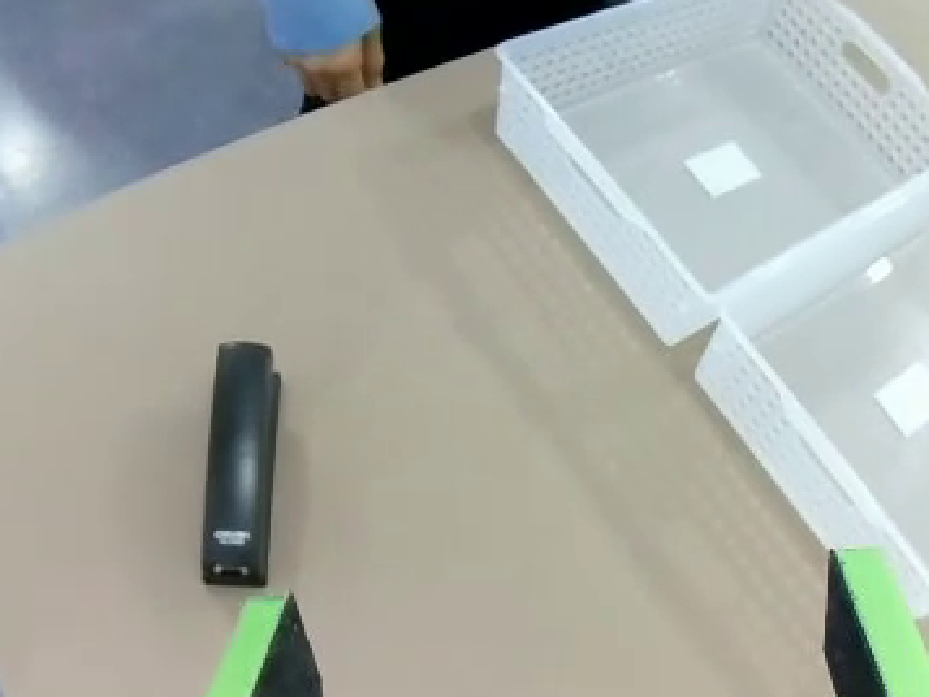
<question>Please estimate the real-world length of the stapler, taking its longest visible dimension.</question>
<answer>121 mm</answer>
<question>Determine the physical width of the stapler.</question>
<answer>33 mm</answer>
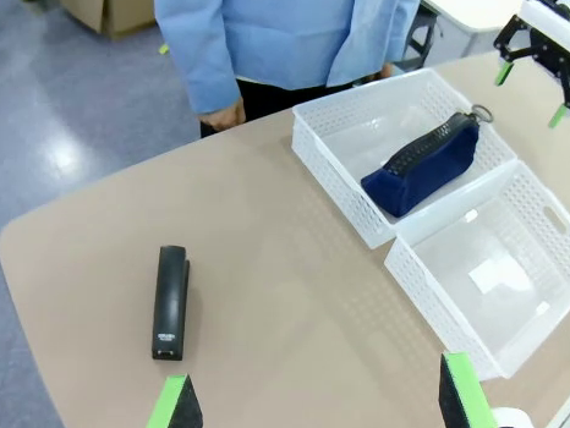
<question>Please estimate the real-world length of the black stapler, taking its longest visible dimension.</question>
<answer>118 mm</answer>
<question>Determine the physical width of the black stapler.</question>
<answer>33 mm</answer>
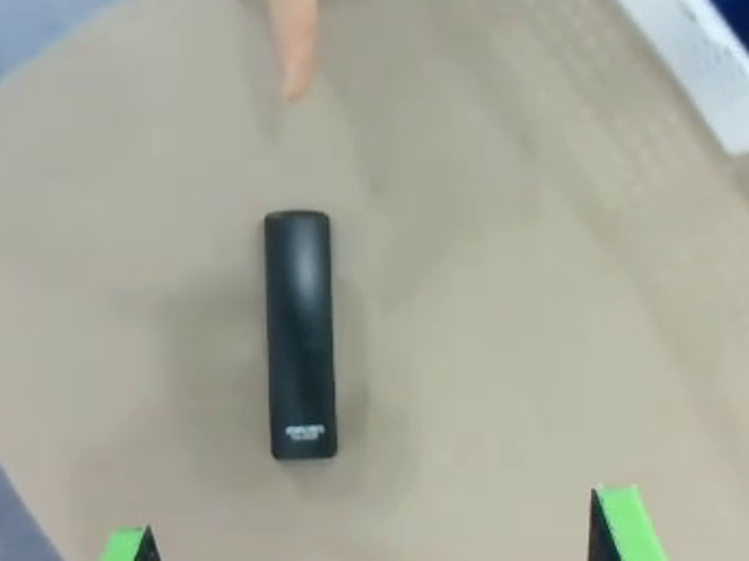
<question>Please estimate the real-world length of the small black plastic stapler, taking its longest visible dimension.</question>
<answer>110 mm</answer>
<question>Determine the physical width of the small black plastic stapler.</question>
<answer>28 mm</answer>
